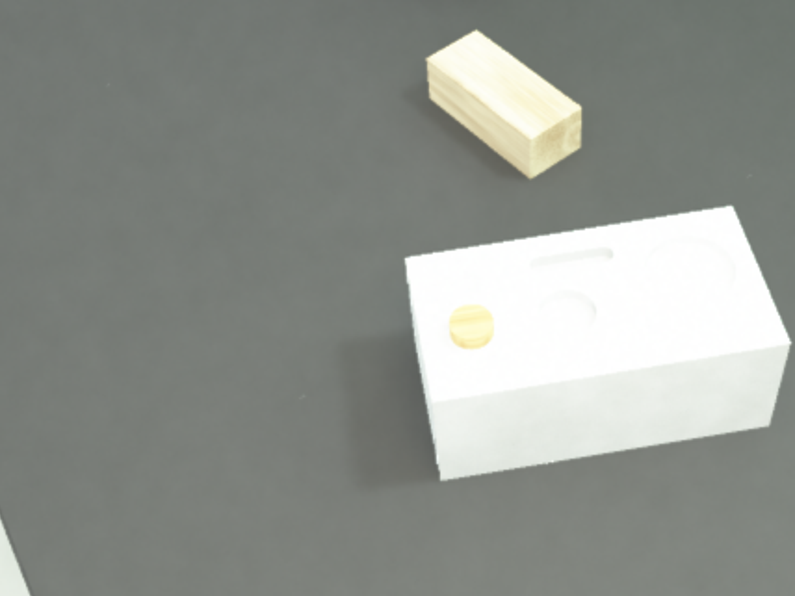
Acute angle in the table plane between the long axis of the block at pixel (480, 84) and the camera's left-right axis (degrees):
53 deg
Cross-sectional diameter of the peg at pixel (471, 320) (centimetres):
2.0 centimetres
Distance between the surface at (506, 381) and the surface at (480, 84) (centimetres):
22.5 centimetres
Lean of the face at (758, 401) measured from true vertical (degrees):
0 deg
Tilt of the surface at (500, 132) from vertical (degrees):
0 deg
